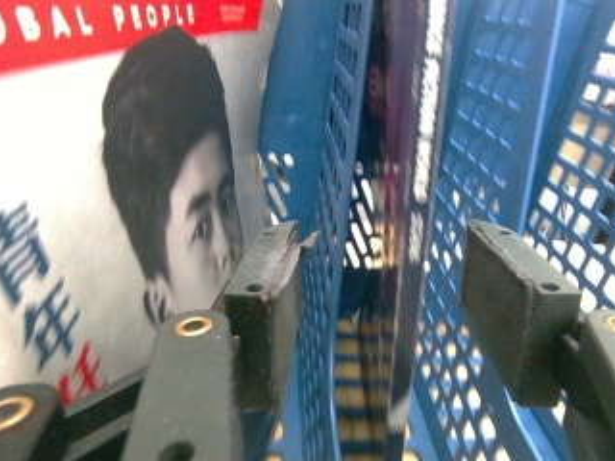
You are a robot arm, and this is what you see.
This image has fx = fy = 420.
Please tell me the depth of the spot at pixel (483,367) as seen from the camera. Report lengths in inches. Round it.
8 in
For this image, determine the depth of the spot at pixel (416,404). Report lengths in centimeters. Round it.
28 cm
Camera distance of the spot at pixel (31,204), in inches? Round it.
4 in
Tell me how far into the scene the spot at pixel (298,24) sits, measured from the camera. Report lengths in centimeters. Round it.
24 cm
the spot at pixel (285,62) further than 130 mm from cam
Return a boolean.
True
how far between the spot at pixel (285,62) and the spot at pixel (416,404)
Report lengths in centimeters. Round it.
24 cm
